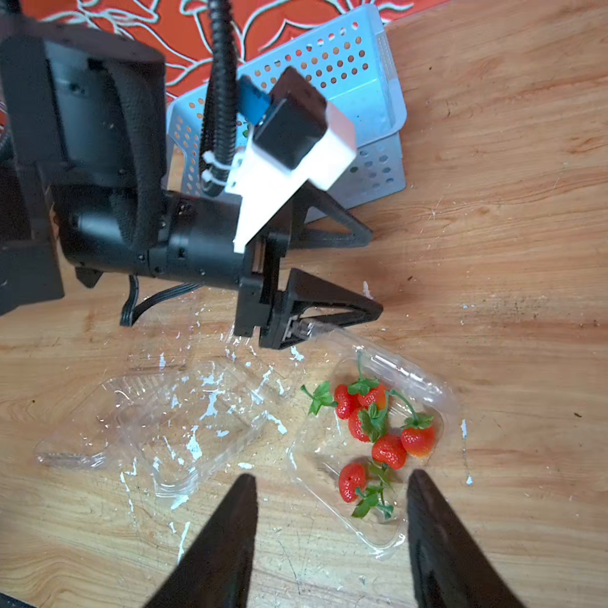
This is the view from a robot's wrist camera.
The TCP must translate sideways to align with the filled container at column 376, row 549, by 2.9 centimeters right.
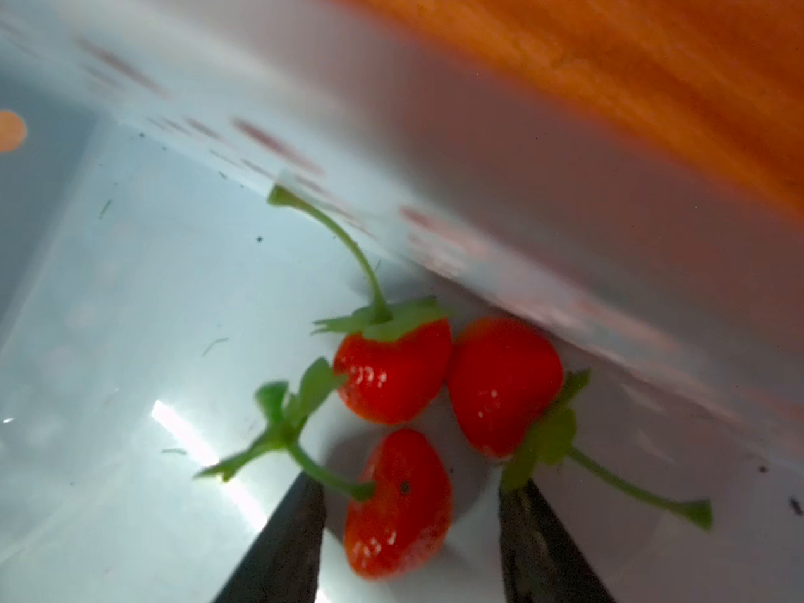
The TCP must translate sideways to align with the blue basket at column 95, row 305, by 8.2 centimeters left.
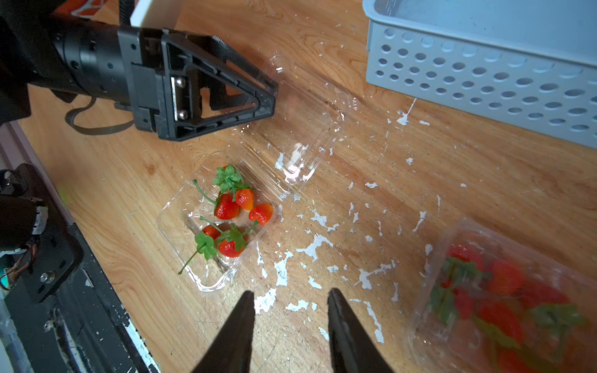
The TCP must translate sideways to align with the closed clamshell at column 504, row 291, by 17.3 centimeters right.
